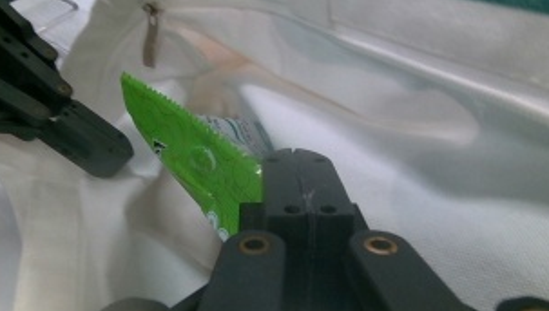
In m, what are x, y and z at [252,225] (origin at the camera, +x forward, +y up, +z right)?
(0.084, -0.015, -0.005)

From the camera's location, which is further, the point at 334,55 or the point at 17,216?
the point at 17,216

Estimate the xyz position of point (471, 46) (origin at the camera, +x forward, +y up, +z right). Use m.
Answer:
(0.113, 0.031, 0.056)

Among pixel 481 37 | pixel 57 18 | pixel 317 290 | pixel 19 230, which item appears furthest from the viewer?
pixel 57 18

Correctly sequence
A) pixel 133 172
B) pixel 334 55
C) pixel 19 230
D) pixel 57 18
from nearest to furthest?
1. pixel 334 55
2. pixel 133 172
3. pixel 19 230
4. pixel 57 18

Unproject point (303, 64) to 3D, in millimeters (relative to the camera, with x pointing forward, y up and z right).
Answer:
(177, 41, 13)

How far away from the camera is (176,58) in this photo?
0.231 m

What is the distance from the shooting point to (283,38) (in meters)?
0.178

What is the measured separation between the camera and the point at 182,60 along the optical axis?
0.758ft

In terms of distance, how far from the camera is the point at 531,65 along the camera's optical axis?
0.106m

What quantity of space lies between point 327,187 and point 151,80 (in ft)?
0.587

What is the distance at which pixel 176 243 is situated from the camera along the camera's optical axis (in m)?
0.216

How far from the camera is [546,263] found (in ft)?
0.365

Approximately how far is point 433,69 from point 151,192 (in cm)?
16.5

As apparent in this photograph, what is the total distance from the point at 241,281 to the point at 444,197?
102 mm

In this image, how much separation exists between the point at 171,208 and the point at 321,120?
0.105m

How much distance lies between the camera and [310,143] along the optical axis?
0.173 meters

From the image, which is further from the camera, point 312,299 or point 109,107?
point 109,107

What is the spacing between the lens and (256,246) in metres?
0.070

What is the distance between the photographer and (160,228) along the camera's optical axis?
8.72 inches

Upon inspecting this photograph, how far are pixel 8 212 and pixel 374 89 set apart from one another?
260 mm

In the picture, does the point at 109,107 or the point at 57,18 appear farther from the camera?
the point at 57,18
